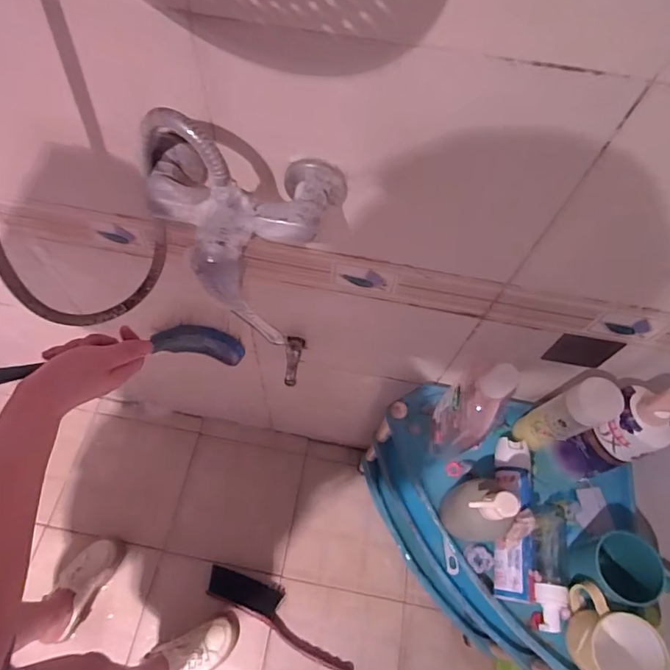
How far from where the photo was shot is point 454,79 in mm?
346

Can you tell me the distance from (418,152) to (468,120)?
0.052 metres

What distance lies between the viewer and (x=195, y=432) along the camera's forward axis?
1.248m

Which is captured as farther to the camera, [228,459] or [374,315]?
[228,459]

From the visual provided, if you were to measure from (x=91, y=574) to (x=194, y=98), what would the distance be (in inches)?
41.79

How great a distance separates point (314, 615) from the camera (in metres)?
1.073

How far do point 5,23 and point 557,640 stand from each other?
911 millimetres

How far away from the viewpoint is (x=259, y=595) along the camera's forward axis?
1065mm

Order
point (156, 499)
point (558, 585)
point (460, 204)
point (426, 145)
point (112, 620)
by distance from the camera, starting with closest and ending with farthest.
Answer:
point (426, 145) → point (460, 204) → point (558, 585) → point (112, 620) → point (156, 499)

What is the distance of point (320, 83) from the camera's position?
1.199 ft

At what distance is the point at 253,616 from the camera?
1046 mm

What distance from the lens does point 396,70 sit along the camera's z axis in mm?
347

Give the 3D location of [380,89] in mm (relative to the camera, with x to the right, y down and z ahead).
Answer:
(35, -193, 363)

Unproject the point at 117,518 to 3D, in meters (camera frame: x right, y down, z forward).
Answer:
(-0.566, 0.476, 1.165)

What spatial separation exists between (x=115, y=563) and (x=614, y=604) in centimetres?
99.1

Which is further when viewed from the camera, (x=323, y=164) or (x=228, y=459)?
(x=228, y=459)

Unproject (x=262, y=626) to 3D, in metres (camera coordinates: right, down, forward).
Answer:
(-0.168, 0.668, 1.043)

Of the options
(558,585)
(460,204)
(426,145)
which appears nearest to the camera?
(426,145)

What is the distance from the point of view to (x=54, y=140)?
462 millimetres

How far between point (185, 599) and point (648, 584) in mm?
924

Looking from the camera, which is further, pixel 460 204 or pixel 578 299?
pixel 578 299

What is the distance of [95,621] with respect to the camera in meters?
1.027

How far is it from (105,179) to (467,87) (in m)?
0.383
